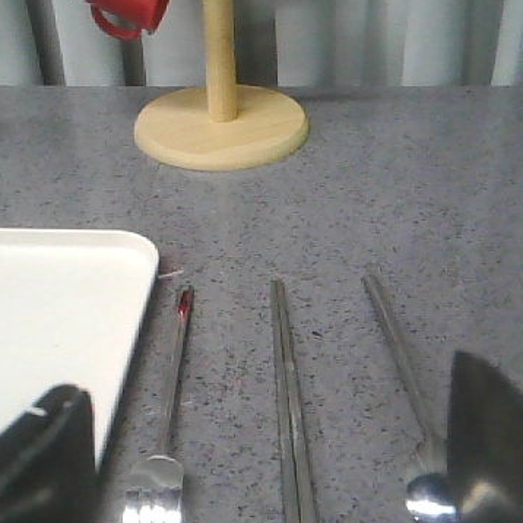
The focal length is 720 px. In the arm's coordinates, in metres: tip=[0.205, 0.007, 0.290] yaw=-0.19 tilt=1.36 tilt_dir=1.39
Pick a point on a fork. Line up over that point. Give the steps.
Fork: pixel (157, 478)
Going straight down, the gripper lands: below the picture
Offset right in the picture ≈ -0.062 m
Offset up in the picture ≈ 0.127 m
Picture right, in the arm's axes = (cos(yaw), sin(yaw)) = (cos(-0.19), sin(-0.19)) = (0.982, -0.189)
Picture up, in the arm's axes = (-sin(yaw), cos(yaw)) = (0.189, 0.982)
Move = offset right · picture right + offset up · picture up = -0.062 · (0.982, -0.189) + 0.127 · (0.189, 0.982) = (-0.037, 0.136) m
New position = tip + move = (0.205, 0.007) + (-0.037, 0.136) = (0.168, 0.143) m
Length of the move = √((-0.037)² + 0.136²) = 0.141 m
Already lined up (within 0.02 m)? 0.141 ≥ 0.02, so no
